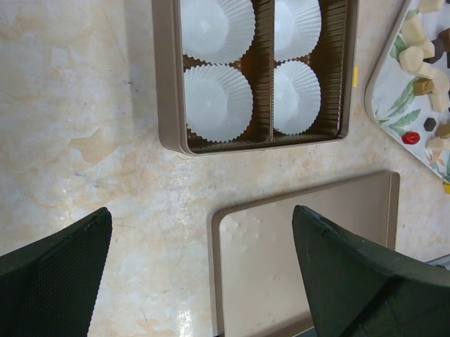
**Question:** quick one: does the brown box at [329, 60] move right or left to get to the leaf-print tray at [400, 111]?
**Answer:** right

**Question:** Should the leaf-print tray at [400, 111] go down or up in the frame in order to reach the brown box at [329, 60]?
**Answer:** up

